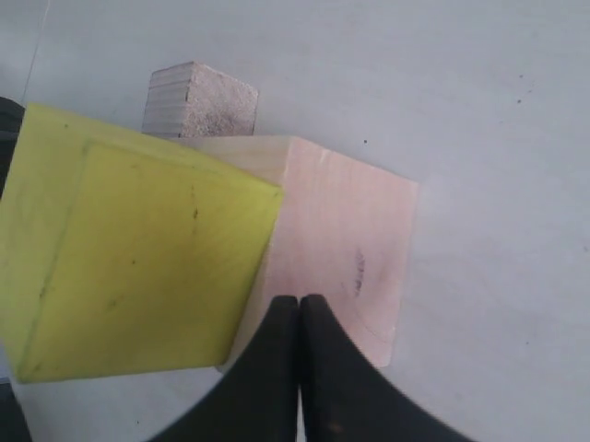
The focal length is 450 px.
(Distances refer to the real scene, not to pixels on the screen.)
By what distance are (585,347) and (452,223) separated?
0.062 meters

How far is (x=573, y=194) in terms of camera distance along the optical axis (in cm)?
15.7

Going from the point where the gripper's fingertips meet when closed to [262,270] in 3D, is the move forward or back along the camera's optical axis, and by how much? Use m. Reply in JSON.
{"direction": "forward", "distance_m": 0.023}

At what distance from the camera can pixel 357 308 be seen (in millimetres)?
174

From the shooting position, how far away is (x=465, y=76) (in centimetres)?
19.2

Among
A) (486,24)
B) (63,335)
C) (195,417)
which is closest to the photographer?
(195,417)

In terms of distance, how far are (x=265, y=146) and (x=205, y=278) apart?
48 millimetres

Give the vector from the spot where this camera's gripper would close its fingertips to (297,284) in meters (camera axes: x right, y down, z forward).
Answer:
(-0.001, -0.007, 0.030)

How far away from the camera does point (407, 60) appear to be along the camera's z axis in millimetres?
214

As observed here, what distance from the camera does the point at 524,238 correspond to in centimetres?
16.6

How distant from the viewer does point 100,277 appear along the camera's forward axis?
0.376 ft

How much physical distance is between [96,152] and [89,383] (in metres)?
0.356

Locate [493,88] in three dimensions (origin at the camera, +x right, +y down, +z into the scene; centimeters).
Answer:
(7.9, -4.6, 18.3)

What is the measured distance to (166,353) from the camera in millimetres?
132

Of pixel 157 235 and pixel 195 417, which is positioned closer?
pixel 195 417

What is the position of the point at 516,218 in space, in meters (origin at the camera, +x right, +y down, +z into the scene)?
(0.082, 0.005, 0.168)

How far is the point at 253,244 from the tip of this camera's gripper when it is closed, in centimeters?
3.4

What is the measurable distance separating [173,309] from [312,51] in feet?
0.598

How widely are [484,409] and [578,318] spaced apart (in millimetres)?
47

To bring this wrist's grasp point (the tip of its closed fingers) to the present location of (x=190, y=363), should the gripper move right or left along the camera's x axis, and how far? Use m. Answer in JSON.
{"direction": "left", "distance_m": 0.033}

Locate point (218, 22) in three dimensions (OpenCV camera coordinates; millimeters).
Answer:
(-56, -135, 339)

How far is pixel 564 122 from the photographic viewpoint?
0.534ft

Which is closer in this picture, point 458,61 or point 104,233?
point 104,233

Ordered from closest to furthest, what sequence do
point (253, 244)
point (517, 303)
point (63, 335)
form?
1. point (63, 335)
2. point (253, 244)
3. point (517, 303)

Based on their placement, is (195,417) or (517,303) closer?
(195,417)

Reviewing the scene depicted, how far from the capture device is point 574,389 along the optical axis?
0.484ft

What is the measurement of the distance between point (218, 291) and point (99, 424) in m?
0.308
